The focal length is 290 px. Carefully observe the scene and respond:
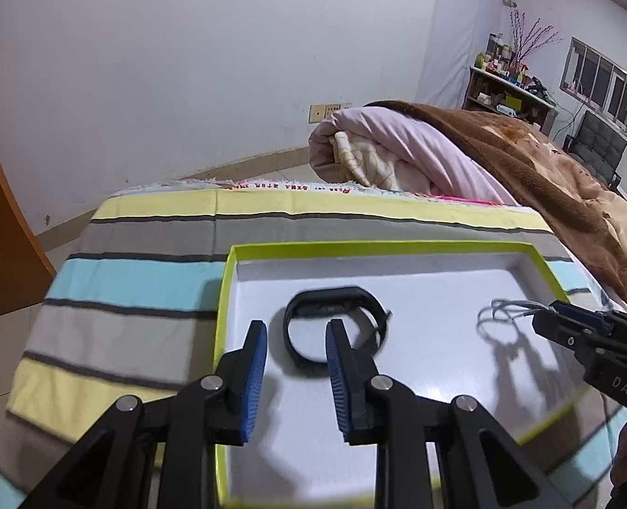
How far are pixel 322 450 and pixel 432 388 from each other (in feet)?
0.257

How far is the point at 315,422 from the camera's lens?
0.134 metres

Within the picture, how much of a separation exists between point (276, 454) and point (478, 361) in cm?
14.8

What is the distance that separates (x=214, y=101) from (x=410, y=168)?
818 millimetres

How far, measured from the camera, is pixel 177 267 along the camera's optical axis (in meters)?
0.199

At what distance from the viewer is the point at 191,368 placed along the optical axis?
14.8 cm

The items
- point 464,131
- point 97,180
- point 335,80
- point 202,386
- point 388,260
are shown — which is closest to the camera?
point 202,386

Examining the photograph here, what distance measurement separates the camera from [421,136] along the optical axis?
1.554 feet

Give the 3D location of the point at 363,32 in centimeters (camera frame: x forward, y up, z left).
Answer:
(103.4, 105.4, -26.0)

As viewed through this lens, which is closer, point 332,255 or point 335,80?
point 332,255

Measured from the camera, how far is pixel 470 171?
0.430 m

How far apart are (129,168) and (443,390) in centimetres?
114.7

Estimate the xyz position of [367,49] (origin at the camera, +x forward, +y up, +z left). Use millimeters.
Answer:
(1114, 1003, -281)

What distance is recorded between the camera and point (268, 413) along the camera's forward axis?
0.135 metres

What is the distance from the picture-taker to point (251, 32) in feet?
2.638

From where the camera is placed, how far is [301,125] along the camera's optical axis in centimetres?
123.0

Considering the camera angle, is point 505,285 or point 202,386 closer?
point 202,386

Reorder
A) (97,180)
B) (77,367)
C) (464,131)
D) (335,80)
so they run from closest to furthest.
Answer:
(77,367)
(464,131)
(97,180)
(335,80)

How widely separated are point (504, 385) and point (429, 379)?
0.214 ft

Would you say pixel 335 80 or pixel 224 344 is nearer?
pixel 224 344

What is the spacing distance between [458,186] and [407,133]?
138 millimetres

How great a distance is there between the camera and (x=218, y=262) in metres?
0.208

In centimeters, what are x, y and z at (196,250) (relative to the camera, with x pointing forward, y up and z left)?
(21.4, 0.3, 9.3)
